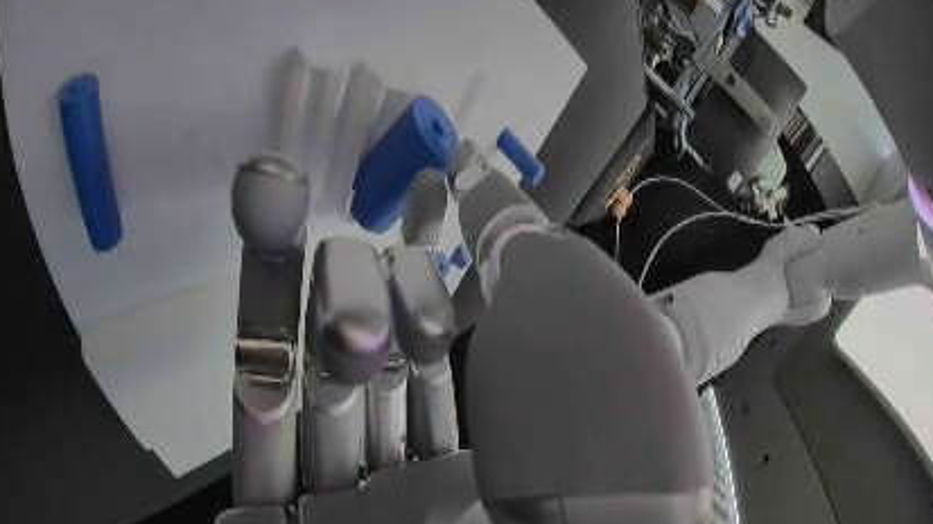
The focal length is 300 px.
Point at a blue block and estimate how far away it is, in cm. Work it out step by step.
Position in the image: (405, 166)
Endpoints: (356, 217), (448, 115)
Size in pixels = sqrt((448 - 356)**2 + (217 - 115)**2) = 137 px
Actual size ~ 6.3 cm
Distance = focal length * actual size / size in pixels = 300 * 6.3 / 137 = 13.8 cm
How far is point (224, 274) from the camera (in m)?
0.135
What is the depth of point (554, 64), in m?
0.225
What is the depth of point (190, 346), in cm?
14.2
